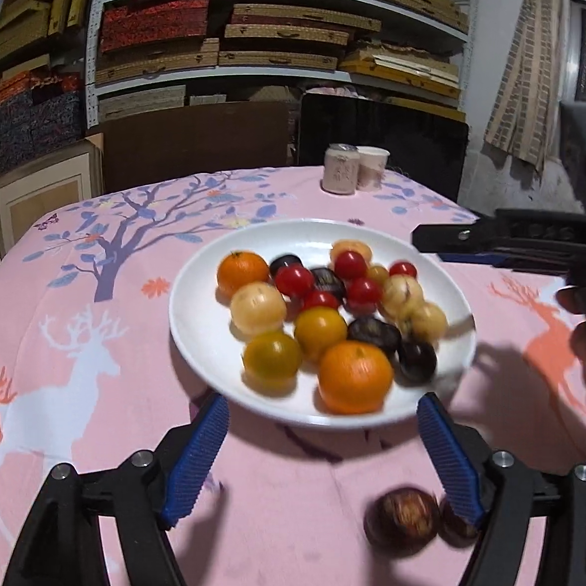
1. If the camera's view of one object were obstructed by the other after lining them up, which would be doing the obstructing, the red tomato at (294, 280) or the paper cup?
the red tomato
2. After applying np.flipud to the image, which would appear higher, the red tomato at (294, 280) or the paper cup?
the red tomato
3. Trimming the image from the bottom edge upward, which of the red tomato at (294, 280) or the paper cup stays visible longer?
the paper cup
